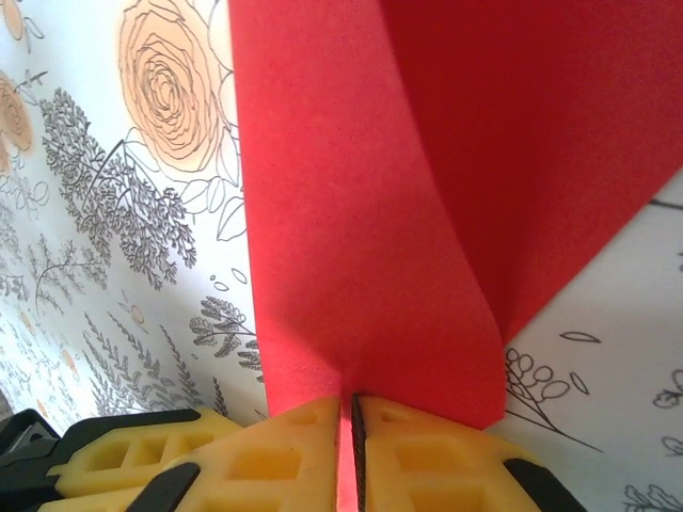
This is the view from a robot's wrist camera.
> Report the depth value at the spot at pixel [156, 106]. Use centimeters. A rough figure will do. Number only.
10
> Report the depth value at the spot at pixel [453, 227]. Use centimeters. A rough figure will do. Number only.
6
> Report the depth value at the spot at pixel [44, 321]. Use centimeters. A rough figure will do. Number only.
24
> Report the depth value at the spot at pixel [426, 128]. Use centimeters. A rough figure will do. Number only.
6
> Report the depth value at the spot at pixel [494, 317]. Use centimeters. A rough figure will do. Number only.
7
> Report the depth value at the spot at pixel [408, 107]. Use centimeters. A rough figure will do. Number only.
6
